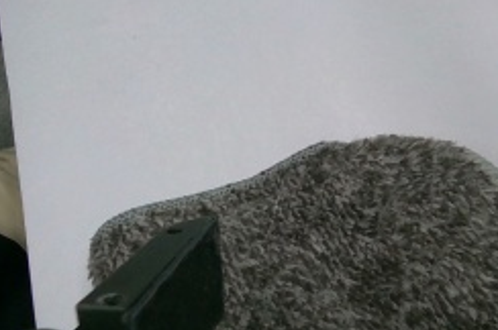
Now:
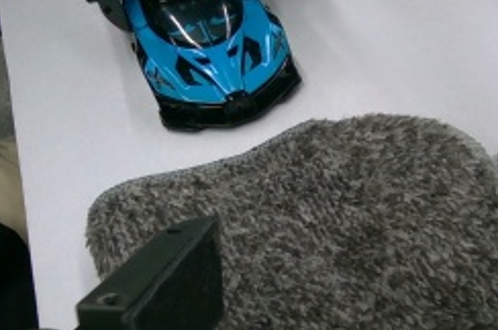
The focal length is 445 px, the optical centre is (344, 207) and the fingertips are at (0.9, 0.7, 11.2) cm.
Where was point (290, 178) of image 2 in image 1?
[301, 205]
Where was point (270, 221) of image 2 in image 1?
[280, 251]
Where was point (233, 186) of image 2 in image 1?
[241, 213]
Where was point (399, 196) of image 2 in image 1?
[415, 226]
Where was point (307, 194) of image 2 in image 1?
[318, 223]
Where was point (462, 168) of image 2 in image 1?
[481, 195]
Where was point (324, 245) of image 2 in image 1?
[337, 278]
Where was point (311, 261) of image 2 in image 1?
[323, 296]
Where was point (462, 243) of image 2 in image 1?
[482, 277]
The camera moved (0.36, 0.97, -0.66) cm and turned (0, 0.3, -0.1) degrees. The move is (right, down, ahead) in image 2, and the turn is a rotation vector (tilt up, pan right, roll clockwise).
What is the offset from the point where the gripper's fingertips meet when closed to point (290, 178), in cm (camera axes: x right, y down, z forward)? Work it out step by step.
Match in image 1: (301, 205)
Lens distortion: small
Without the rotation = (301, 205) rotated by (0, -0.3, 0.1) degrees = (299, 205)
Parallax in y = 205 − 178 = 27 px
Pixels from centre = 205 − 207 = -2 px
Depth = (focal length × move down − pixels from centre × move ahead) / parallax = (445 × 0.97 − (-2) × (-0.66)) / 27 = (431.65 − 1.32) / 27 = 430.33 / 27 = 15.9 cm
Right of the camera = (x − centre x) × depth / focal length = (290 − 344) × 15.9 / 445 = -1.9 cm
Down from the camera = (y − centre y) × depth / focal length = (178 − 207) × 15.9 / 445 = -1.0 cm
From the fingertips = (right, down, depth) − fingertips = (-1.9, -1.0, 15.9) − (0.9, 0.7, 11.2) = (-2.8, -1.7, 4.7) cm
Between the fingers? no
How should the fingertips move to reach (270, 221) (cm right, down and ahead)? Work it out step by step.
Match in image 1: (280, 251)
Lens distortion: small
Without the rotation = (280, 251) rotated by (0, -0.3, 0.1) degrees = (278, 251)
Parallax in y = 251 − 221 = 30 px
Pixels from centre = 251 − 207 = 44 px
Depth = (focal length × move down − pixels from centre × move ahead) / parallax = (445 × 0.97 − 44 × (-0.66)) / 30 = (431.65 − (-29.04)) / 30 = 460.69 / 30 = 15.4 cm
Right of the camera = (x − centre x) × depth / focal length = (270 − 344) × 15.4 / 445 = -2.6 cm
Down from the camera = (y − centre y) × depth / focal length = (221 − 207) × 15.4 / 445 = 0.5 cm
From the fingertips = (right, down, depth) − fingertips = (-2.6, 0.5, 15.4) − (0.9, 0.7, 11.2) = (-3.5, -0.2, 4.2) cm
Between the fingers? no
